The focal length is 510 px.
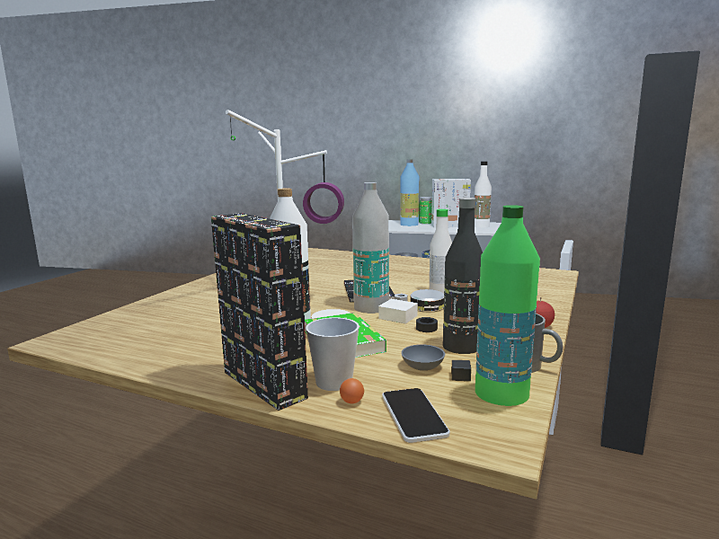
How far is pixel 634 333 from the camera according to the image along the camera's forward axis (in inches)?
81.62

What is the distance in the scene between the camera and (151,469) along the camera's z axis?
213.4 centimetres

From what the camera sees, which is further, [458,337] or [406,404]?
[458,337]

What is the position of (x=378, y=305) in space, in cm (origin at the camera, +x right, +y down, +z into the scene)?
(4.7, 8.8, 124.5)

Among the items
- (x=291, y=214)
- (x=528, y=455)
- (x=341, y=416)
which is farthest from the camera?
(x=291, y=214)

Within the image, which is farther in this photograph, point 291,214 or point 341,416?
point 291,214

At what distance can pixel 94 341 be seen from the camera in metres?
1.097

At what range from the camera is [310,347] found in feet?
2.832

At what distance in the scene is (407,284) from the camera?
4.873ft

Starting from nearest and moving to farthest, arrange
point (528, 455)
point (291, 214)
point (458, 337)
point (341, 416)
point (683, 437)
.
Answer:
point (528, 455) < point (341, 416) < point (458, 337) < point (291, 214) < point (683, 437)

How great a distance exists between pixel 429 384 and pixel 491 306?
0.628 feet

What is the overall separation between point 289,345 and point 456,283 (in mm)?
355

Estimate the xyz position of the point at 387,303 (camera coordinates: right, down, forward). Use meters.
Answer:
(0.067, 0.080, 1.217)

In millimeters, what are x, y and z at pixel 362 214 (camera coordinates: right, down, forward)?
(7, -129, 1195)

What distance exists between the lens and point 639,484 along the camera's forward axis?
6.548 ft

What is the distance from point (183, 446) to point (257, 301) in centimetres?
177.9

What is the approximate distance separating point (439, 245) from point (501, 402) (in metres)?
0.574

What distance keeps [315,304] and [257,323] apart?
509mm

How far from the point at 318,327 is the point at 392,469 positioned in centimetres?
141.8

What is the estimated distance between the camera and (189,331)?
3.756 ft

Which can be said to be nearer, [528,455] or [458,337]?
[528,455]

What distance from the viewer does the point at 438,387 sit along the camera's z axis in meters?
0.875

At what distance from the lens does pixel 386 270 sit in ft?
4.059
